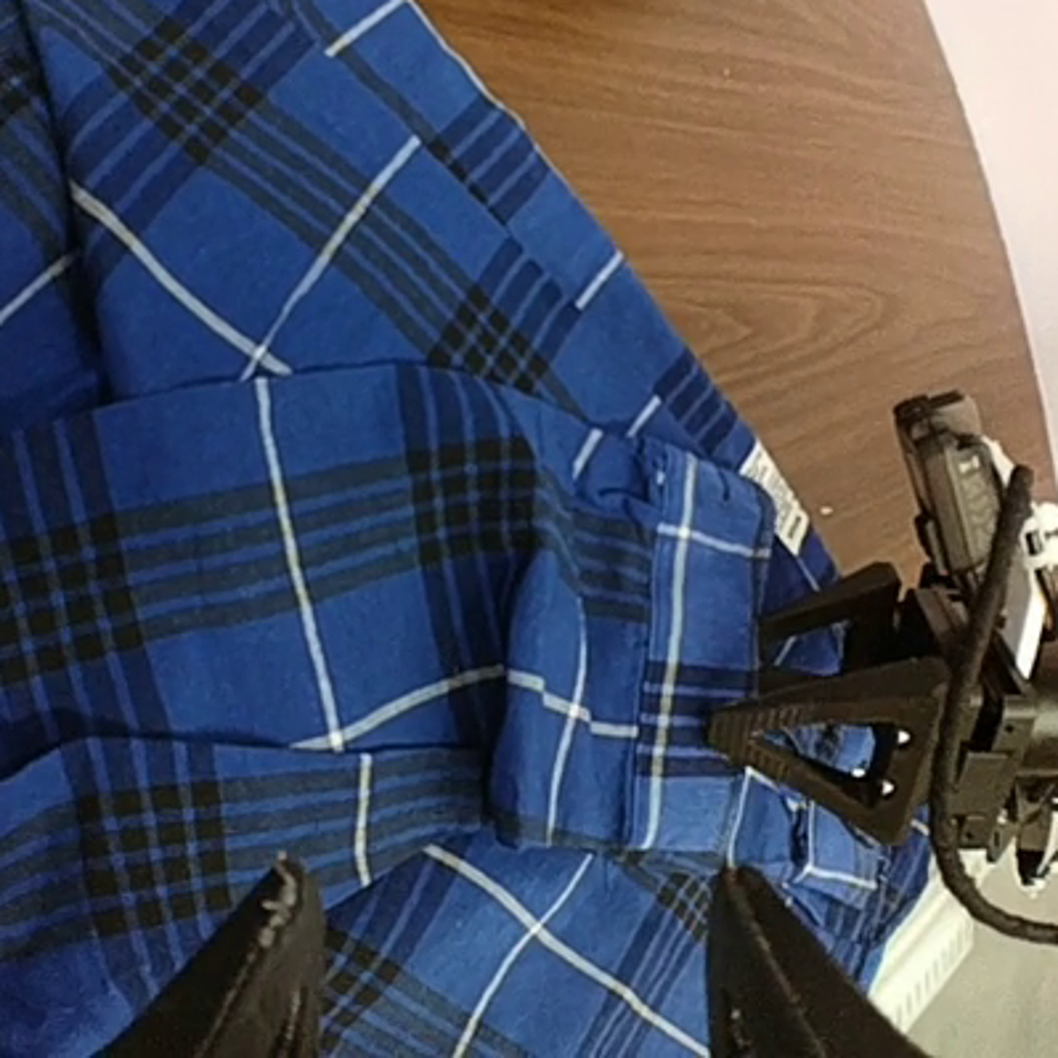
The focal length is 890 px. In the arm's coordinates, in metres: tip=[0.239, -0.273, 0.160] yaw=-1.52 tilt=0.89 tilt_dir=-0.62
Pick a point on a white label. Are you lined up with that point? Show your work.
White label: pixel (762, 473)
Going straight down, the gripper lands at: (183, 771)
Gap right in the image ~ 0.226 m
Gap up in the image ~ 0.102 m
Image right, in the arm's axes = (cos(yaw), sin(yaw)) = (cos(-1.52), sin(-1.52)) = (0.051, -0.999)
Image up, in the arm's axes = (-sin(yaw), cos(yaw)) = (0.999, 0.051)
Move = gap right * image right + gap up * image up = 0.226 * (0.051, -0.999) + 0.102 * (0.999, 0.051) = (0.113, -0.221) m
New position = tip + move = (0.239, -0.273) + (0.113, -0.221) = (0.352, -0.494) m
Length of the move = sqrt(0.113**2 + (-0.221)**2) = 0.248 m
Lined up (within 0.02 m)? 0.248 >= 0.02, so no
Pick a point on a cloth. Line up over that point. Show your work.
Cloth: pixel (184, 473)
Going straight down, the gripper lands at: (183, 771)
Gap right in the image ~ -0.003 m
Gap up in the image ~ 0.071 m
Image right, in the arm's axes = (cos(yaw), sin(yaw)) = (cos(-1.52), sin(-1.52)) = (0.051, -0.999)
Image up, in the arm's axes = (-sin(yaw), cos(yaw)) = (0.999, 0.051)
Move = gap right * image right + gap up * image up = -0.003 * (0.051, -0.999) + 0.071 * (0.999, 0.051) = (0.071, 0.007) m
New position = tip + move = (0.239, -0.273) + (0.071, 0.007) = (0.310, -0.266) m
Length of the move = sqrt(0.071**2 + 0.007**2) = 0.071 m
Lined up before the move (within 0.02 m)? 0.071 >= 0.02, so no
